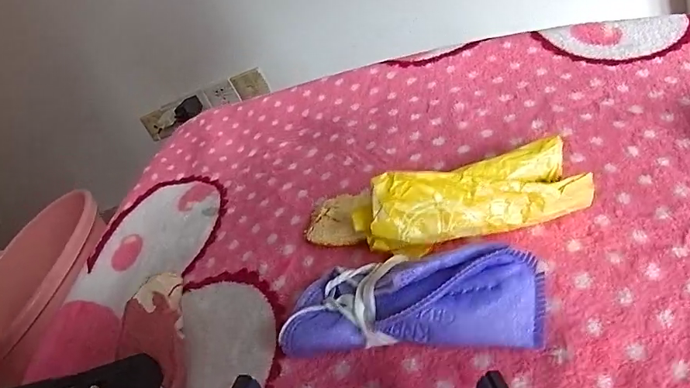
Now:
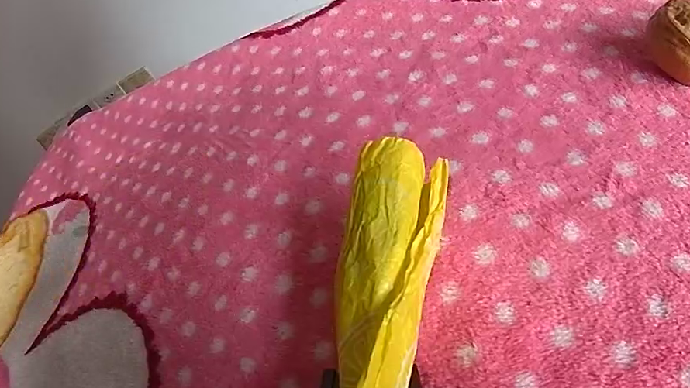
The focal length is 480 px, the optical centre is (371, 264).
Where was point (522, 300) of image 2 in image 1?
[609, 320]
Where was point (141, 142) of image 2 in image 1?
[276, 141]
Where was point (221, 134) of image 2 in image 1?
[358, 147]
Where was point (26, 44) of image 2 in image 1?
[143, 28]
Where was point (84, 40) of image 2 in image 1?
[202, 33]
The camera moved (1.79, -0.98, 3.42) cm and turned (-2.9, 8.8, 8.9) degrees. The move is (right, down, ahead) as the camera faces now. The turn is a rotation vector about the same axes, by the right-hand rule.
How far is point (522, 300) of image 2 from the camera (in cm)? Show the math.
In image 1: (609, 320)
Lens distortion: too large to triangulate
Depth ≈ 12.9 cm
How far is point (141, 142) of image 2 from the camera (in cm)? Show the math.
In image 1: (276, 141)
Lens distortion: too large to triangulate
Depth ≈ 28.2 cm
